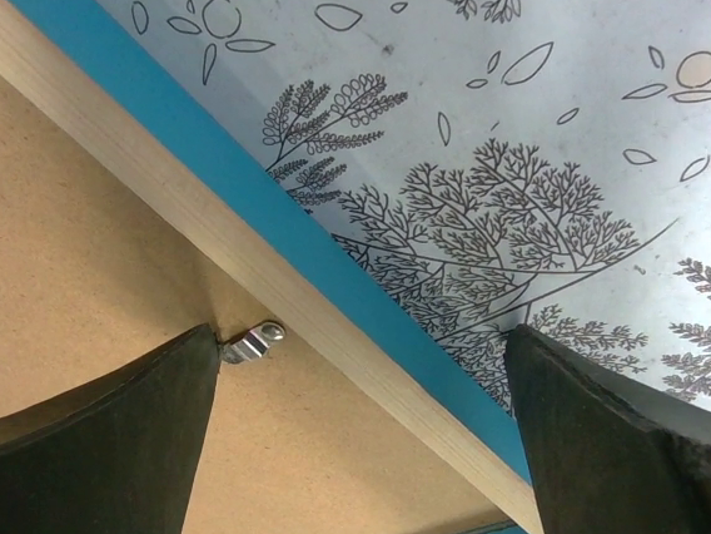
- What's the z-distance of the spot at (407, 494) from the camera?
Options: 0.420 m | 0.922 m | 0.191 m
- 0.191 m
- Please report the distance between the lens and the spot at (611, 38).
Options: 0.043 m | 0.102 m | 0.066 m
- 0.102 m
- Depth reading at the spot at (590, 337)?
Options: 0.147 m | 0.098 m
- 0.147 m
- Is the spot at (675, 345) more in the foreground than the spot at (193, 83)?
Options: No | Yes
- No
